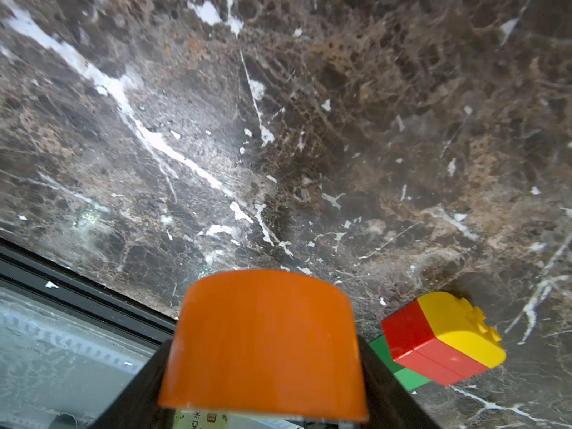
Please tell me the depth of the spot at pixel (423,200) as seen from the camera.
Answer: approximately 15.8 cm
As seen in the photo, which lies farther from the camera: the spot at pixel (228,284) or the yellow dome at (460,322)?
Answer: the yellow dome at (460,322)
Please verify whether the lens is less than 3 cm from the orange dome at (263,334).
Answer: no
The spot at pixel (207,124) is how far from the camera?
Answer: approximately 13.0 cm
